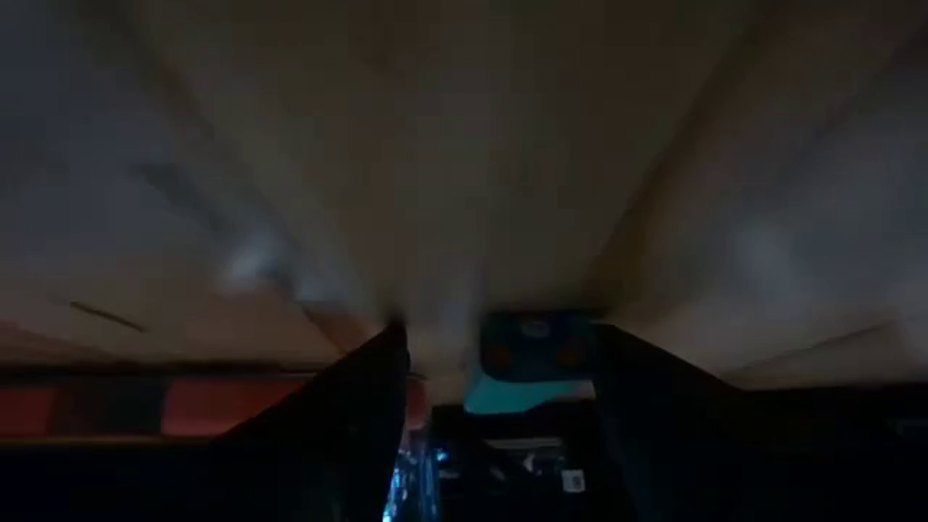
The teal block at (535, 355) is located 1.5 cm from the end effector's fingertips.
